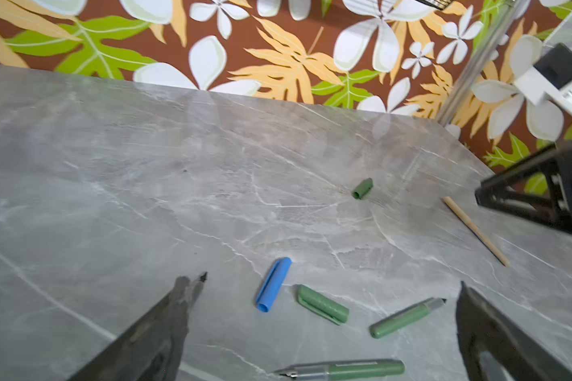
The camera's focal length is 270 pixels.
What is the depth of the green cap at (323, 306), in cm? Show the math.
True size: about 6.0 cm
Edge pixels: (294, 291), (347, 319)
Size in the image = sqrt((347 - 294)^2 + (319 - 291)^2) = 60 px
Depth = focal length * true size / size in the image = 270 * 6.0 / 60 = 27.0 cm
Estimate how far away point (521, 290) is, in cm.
40.7
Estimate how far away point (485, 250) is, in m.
0.45
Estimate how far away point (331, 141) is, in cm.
55.5
